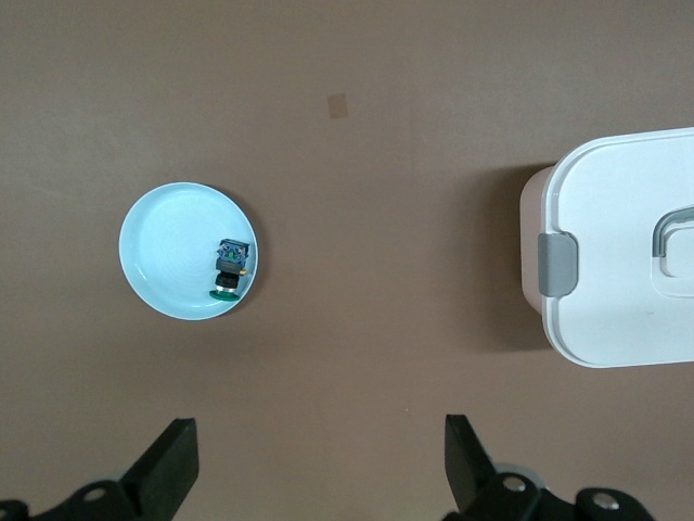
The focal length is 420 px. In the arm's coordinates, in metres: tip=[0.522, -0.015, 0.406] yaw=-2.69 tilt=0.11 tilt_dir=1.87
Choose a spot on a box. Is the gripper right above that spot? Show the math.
Box: pixel (629, 272)
Spot straight below the gripper: (347, 251)
Gap right in the image ≈ 0.286 m
Gap up in the image ≈ -0.003 m
Image right, in the arm's axes = (cos(yaw), sin(yaw)) = (cos(-2.69), sin(-2.69)) = (-0.900, -0.436)
Image up, in the arm's axes = (-sin(yaw), cos(yaw)) = (0.436, -0.900)
Move = gap right × image right + gap up × image up = 0.286 × (-0.900, -0.436) + (-0.003) × (0.436, -0.900) = (-0.259, -0.122) m
Goal = tip + move = (0.522, -0.015) + (-0.259, -0.122) = (0.263, -0.137) m
Distance to move = √((-0.259)² + (-0.122)²) = 0.286 m
Lined up (within 0.02 m)? 0.286 ≥ 0.02, so no
